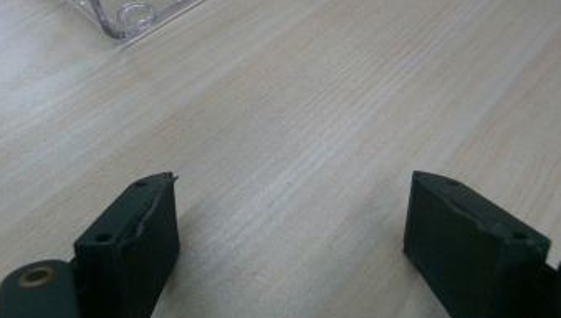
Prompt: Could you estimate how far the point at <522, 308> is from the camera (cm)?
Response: 6.8 cm.

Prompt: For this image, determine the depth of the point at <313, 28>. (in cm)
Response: 16.3 cm.

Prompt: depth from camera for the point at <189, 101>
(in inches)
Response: 5.5 in.

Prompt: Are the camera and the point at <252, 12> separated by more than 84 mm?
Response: Yes.

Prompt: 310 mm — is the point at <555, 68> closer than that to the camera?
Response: Yes.

